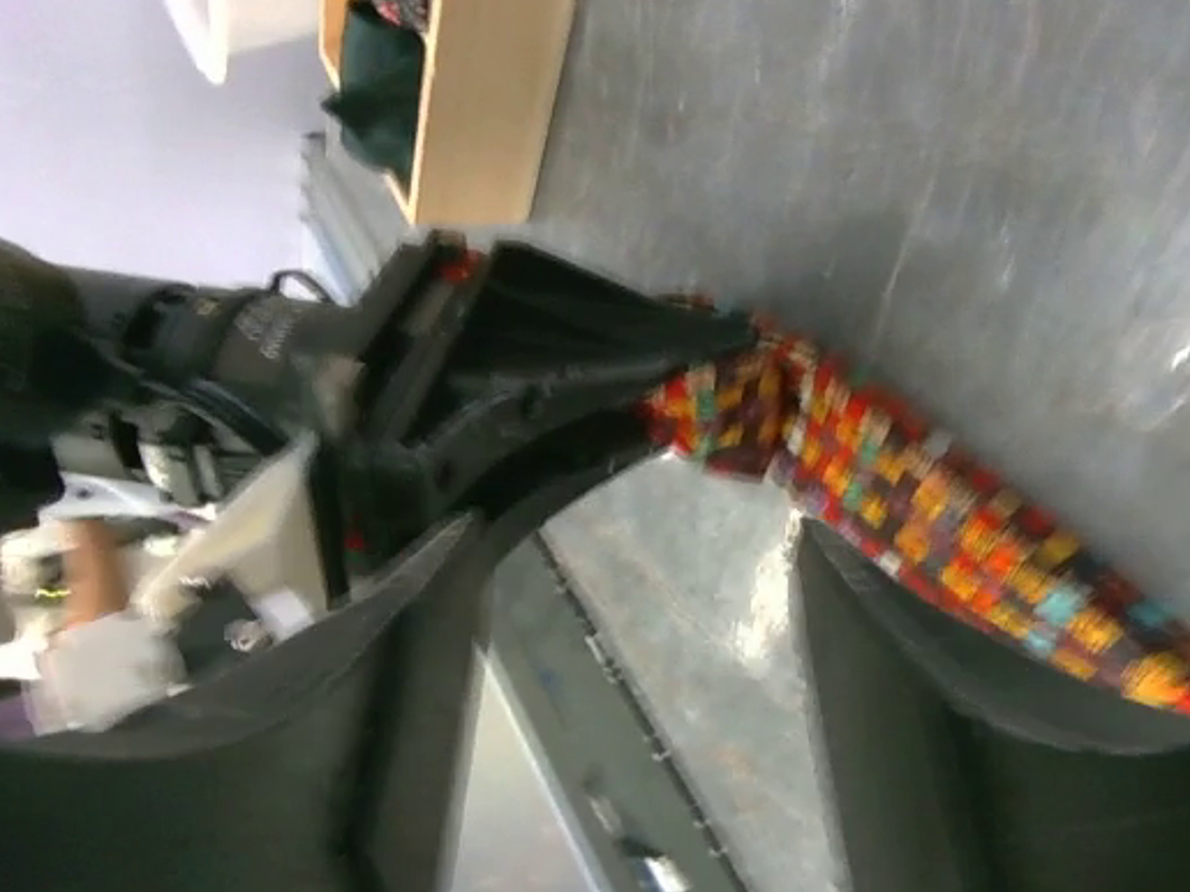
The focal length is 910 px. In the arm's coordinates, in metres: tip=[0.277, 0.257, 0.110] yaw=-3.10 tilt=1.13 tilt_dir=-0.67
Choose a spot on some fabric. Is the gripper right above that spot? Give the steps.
Fabric: pixel (779, 414)
Going straight down, the gripper lands at: (1034, 445)
Offset right in the image ≈ -0.073 m
Offset up in the image ≈ -0.006 m, ignoring height (the point only appears above the landing spot because of the viewpoint)
Image right, in the arm's axes = (cos(yaw), sin(yaw)) = (cos(-3.10), sin(-3.10)) = (-0.999, -0.042)
Image up, in the arm's axes = (-sin(yaw), cos(yaw)) = (0.042, -0.999)
Move = offset right * image right + offset up * image up = -0.073 * (-0.999, -0.042) + (-0.006) * (0.042, -0.999) = (0.073, 0.009) m
New position = tip + move = (0.277, 0.257) + (0.073, 0.009) = (0.350, 0.266) m
Distance to move = sqrt(0.073^2 + 0.009^2) = 0.074 m
Lined up (within 0.02 m)? 0.074 >= 0.02, so no
